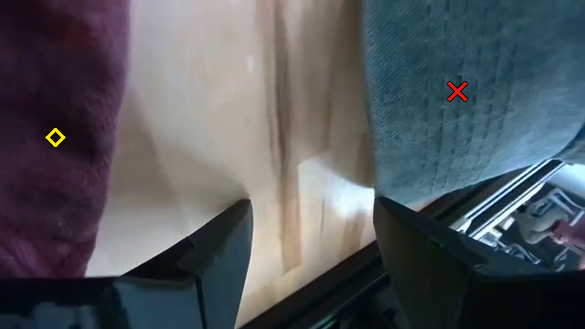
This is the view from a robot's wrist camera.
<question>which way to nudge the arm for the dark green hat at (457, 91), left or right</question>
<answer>Right.</answer>
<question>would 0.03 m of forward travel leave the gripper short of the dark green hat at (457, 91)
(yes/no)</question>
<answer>No.</answer>
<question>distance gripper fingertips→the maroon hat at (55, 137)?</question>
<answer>~0.080 m.</answer>
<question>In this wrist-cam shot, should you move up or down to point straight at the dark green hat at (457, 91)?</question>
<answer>Up.</answer>
